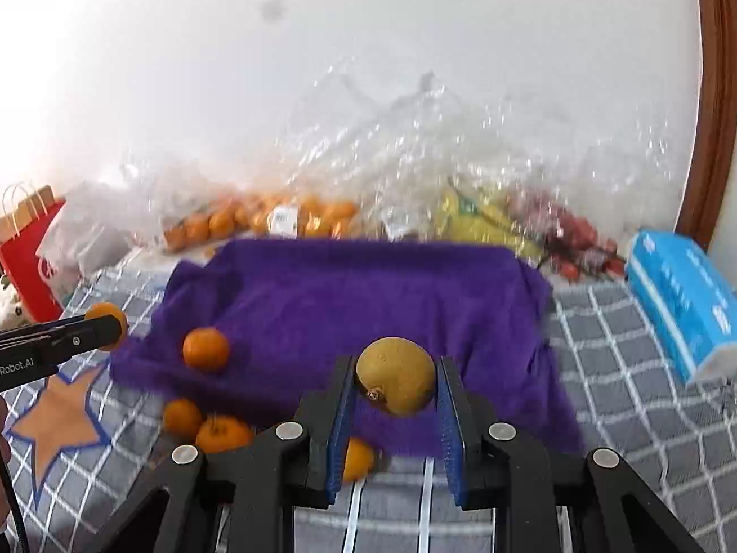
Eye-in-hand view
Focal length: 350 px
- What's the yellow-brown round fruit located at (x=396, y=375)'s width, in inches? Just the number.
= 1.1
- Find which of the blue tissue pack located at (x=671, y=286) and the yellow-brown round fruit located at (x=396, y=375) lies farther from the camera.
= blue tissue pack
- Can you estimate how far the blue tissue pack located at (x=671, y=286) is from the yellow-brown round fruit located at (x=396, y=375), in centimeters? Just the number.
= 28.5
